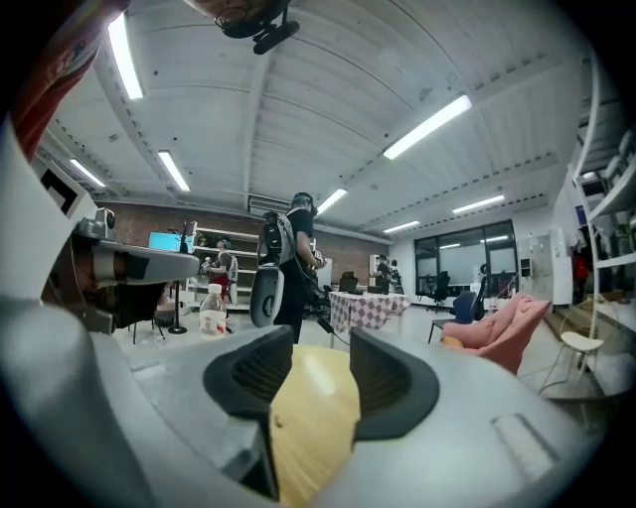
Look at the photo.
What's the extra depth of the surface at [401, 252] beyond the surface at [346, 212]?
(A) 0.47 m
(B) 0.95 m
B
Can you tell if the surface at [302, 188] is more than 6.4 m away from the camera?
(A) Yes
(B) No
B
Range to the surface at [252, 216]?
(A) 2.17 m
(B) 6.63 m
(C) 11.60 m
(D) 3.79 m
D
